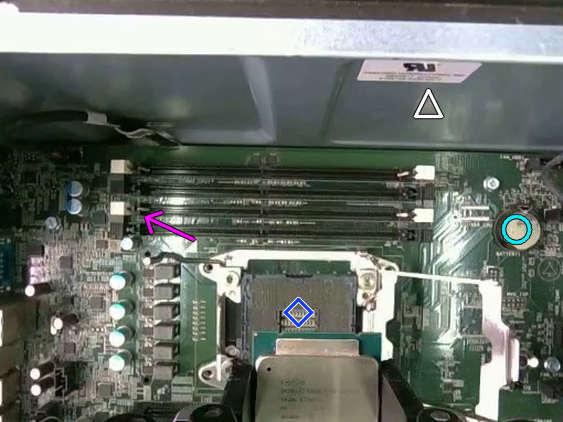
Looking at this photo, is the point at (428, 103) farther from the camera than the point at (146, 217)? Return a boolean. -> false
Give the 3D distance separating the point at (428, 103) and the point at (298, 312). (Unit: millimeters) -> 124
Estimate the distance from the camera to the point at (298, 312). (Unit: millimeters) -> 225
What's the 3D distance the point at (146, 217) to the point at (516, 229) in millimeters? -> 191
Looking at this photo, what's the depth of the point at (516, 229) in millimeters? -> 221
